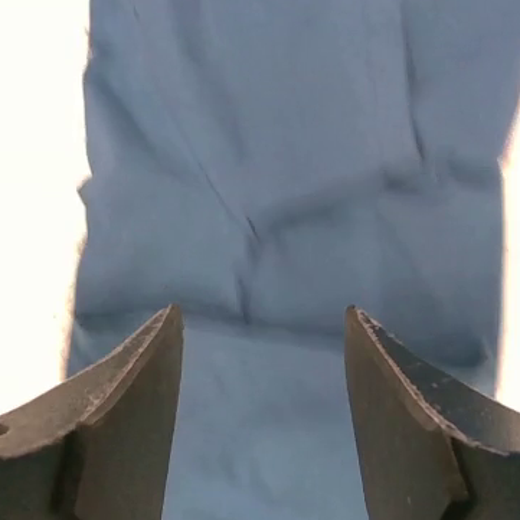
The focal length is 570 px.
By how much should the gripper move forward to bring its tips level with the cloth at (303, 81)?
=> Approximately 7.9 inches
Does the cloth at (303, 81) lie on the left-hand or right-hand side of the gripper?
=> Right
